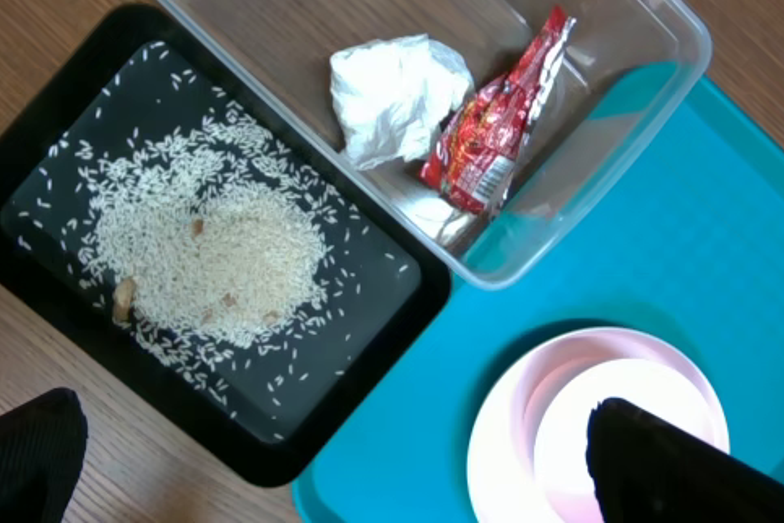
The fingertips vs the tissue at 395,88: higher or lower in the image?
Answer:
lower
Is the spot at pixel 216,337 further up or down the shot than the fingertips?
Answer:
up
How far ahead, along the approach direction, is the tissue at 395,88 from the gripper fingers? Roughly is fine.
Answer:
246 millimetres
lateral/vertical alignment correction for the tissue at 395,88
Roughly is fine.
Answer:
32 millimetres right / 11 millimetres up
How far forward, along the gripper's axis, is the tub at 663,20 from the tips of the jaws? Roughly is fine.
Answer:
227 millimetres
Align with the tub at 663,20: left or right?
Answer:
right
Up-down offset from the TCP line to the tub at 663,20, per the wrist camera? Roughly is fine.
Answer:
51 millimetres up
